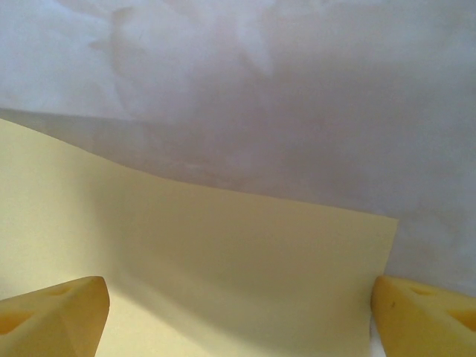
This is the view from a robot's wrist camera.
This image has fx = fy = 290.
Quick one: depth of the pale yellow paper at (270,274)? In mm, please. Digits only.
99
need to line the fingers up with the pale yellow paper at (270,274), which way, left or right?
right
